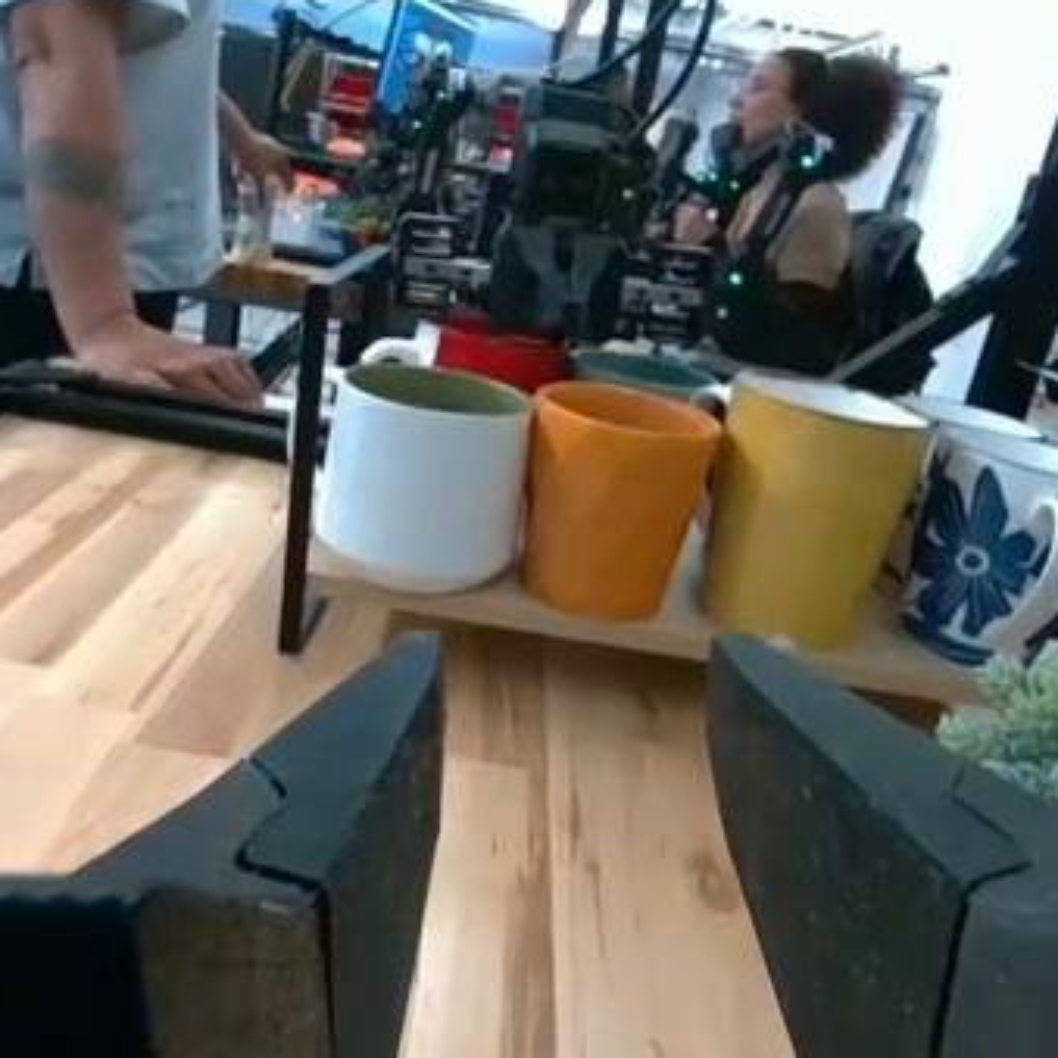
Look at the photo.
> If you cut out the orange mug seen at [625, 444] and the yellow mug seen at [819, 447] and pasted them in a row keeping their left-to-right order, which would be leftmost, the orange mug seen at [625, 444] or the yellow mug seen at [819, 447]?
the orange mug
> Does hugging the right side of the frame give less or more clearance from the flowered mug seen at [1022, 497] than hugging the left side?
less
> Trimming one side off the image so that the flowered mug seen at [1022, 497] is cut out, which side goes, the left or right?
right
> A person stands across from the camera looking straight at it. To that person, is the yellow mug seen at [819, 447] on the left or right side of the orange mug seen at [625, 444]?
left
